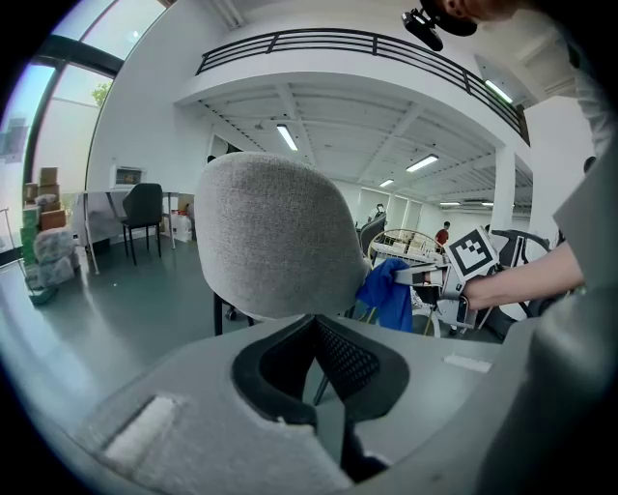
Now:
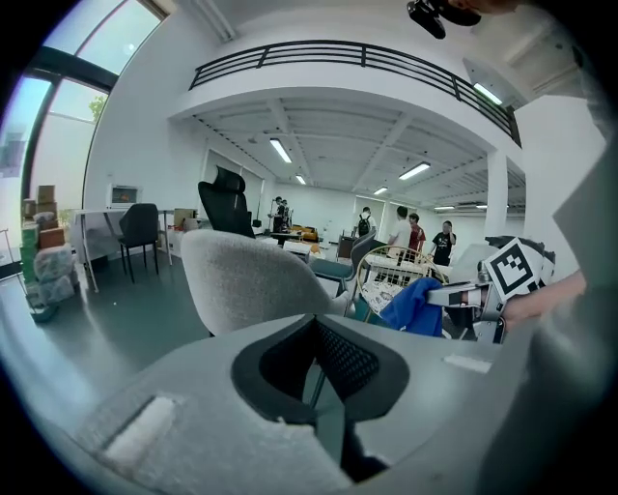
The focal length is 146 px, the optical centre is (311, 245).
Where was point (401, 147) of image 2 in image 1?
[409, 138]
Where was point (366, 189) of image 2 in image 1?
[372, 181]
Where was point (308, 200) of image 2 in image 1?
hidden
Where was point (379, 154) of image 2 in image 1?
[388, 144]
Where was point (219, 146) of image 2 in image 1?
[224, 132]
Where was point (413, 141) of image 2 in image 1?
[422, 133]
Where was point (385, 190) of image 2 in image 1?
[391, 183]
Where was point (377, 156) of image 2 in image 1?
[385, 146]
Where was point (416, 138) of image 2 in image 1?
[425, 130]
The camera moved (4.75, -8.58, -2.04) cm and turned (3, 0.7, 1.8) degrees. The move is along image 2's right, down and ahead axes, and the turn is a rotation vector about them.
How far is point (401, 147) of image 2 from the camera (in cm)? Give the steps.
In image 1: (409, 138)
Lens distortion: too large to triangulate
Depth by eye ≈ 234.6 cm
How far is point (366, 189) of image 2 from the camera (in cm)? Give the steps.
In image 1: (372, 181)
Lens distortion: too large to triangulate
Depth by eye ≈ 466.9 cm
